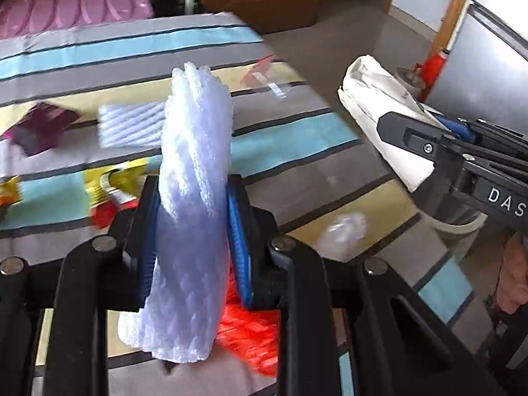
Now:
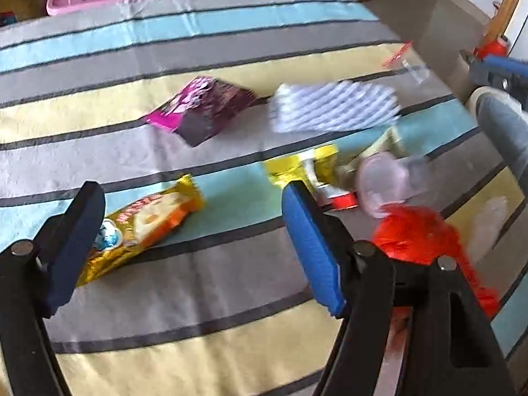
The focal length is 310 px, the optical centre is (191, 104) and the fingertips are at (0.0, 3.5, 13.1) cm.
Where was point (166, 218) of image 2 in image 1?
out of view
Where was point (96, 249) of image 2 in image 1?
out of view
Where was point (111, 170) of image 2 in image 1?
out of view
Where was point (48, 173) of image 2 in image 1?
out of view
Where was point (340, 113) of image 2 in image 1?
[157, 129]
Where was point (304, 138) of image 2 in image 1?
[128, 153]
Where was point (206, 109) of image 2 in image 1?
[34, 126]
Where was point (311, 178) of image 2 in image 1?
[102, 184]
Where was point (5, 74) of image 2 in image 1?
out of view
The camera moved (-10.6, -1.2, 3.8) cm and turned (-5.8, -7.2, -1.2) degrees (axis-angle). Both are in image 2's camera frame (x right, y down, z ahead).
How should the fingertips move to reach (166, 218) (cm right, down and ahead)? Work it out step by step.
In image 1: out of view, so can't triangulate
Depth by eye ~ 16.0 cm
Right of the camera ~ -1.4 cm
Down from the camera ~ 6.2 cm
Offset = (right, down, depth) - fingertips = (-1.4, 6.2, 16.0) - (0.0, 3.5, 13.1) = (-1.4, 2.7, 2.9) cm
Would closing now pinch that exact spot? no
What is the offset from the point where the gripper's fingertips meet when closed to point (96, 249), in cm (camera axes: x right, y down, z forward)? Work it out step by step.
In image 1: out of view, so can't triangulate
Depth by eye ~ 15.2 cm
Right of the camera ~ -5.3 cm
Down from the camera ~ 8.0 cm
Offset = (right, down, depth) - fingertips = (-5.3, 8.0, 15.2) - (0.0, 3.5, 13.1) = (-5.3, 4.5, 2.1) cm
Would closing now pinch that exact spot? no
